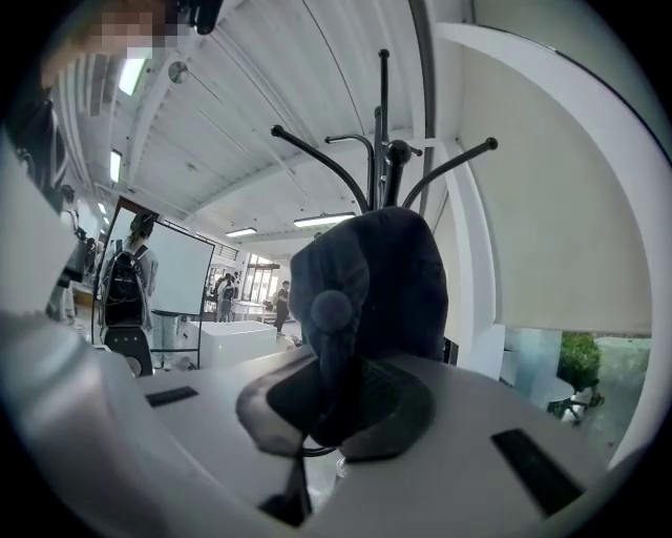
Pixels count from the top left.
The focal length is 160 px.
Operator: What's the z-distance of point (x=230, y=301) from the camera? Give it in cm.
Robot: 388.4
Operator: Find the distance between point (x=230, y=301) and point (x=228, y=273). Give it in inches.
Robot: 30.1
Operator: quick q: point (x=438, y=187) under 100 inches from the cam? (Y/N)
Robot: Y
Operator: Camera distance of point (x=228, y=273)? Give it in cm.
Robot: 393.8
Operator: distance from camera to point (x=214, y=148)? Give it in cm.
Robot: 151.1
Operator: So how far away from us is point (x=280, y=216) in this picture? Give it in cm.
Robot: 325.7
